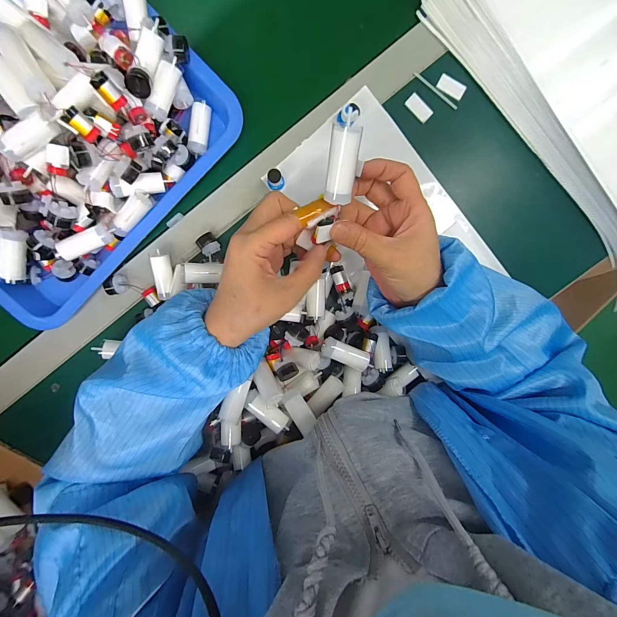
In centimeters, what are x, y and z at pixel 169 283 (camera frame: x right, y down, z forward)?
(-15.5, -2.8, 35.5)

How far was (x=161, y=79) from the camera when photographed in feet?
0.982

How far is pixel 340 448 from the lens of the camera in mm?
257

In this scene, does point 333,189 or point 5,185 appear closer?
point 333,189

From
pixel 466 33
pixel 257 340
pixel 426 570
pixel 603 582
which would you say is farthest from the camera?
pixel 466 33

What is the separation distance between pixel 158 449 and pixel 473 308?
30.1 centimetres

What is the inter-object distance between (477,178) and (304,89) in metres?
0.220

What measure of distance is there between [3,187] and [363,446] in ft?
1.241

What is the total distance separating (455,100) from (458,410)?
33.0 cm

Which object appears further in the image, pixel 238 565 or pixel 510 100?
pixel 510 100

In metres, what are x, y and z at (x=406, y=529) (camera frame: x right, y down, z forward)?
(0.070, 0.159, 0.230)

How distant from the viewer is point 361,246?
0.874 ft

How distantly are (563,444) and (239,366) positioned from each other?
0.820ft

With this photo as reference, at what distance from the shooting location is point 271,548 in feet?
0.755

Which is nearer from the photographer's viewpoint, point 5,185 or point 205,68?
point 5,185

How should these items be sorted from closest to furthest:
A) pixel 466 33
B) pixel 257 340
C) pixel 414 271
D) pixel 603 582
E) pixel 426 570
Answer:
pixel 603 582 → pixel 426 570 → pixel 414 271 → pixel 257 340 → pixel 466 33

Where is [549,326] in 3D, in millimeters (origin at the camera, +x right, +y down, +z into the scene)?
(258, 20, 342)

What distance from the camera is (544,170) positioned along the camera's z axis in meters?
0.360

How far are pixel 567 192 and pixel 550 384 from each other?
0.719 ft

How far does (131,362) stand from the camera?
27.4 cm

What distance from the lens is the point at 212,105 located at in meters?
0.344

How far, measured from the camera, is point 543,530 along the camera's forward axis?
0.610 feet

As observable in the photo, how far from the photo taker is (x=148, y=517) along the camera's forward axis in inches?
10.04
